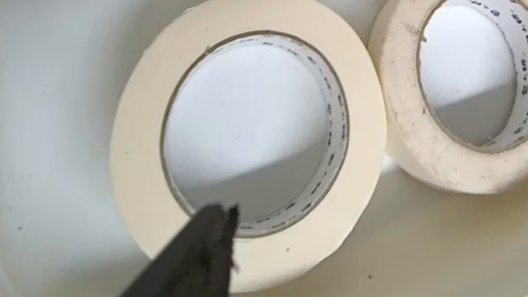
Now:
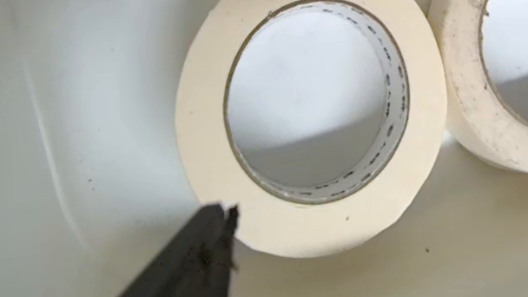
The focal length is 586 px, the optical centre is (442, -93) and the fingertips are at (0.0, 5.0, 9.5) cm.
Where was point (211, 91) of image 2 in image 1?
[148, 129]
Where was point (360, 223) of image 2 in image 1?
[301, 253]
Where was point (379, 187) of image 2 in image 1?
[320, 216]
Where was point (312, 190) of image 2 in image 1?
[253, 224]
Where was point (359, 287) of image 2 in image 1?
out of view
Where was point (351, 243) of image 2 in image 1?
[292, 274]
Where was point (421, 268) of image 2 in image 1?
[364, 294]
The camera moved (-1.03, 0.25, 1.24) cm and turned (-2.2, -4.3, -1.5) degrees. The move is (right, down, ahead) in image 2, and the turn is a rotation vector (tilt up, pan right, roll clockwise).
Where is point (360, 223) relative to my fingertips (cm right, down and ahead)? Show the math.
Match in image 1: (301, 253)
Lens distortion: small
Without the rotation = (301, 253) rotated by (2.2, 4.3, 1.5) degrees = (341, 215)
Disparity in x = 341 - 360 = -19 px
Pixels from centre = 341 - 442 = -101 px
Depth = (focal length × move right - pixels from centre × move ahead) / disparity = (586 × (-1.03) - (-101) × 1.24) / (-19) = (-603.58 - (-125.24)) / (-19) = -478.34 / (-19) = 25.2 cm
Right of the camera ≈ -3.5 cm
Down from the camera ≈ 12.8 cm
From the fingertips = (right, down, depth) - fingertips = (-3.5, 12.8, 25.2) - (0.0, 5.0, 9.5) = (-3.5, 7.8, 15.7) cm
Between the fingers? no
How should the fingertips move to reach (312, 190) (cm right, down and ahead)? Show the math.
Match in image 1: (253, 224)
Lens distortion: small
Without the rotation = (253, 224) rotated by (2.2, 4.3, 1.5) degrees = (296, 185)
Disparity in x = 296 - 312 = -16 px
Pixels from centre = 296 - 442 = -146 px
Depth = (focal length × move right - pixels from centre × move ahead) / disparity = (586 × (-1.03) - (-146) × 1.24) / (-16) = (-603.58 - (-181.04)) / (-16) = -422.54 / (-16) = 26.4 cm
Right of the camera ≈ -5.9 cm
Down from the camera ≈ 12.0 cm
From the fingertips = (right, down, depth) - fingertips = (-5.9, 12.0, 26.4) - (0.0, 5.0, 9.5) = (-5.9, 7.0, 16.9) cm
Between the fingers? no
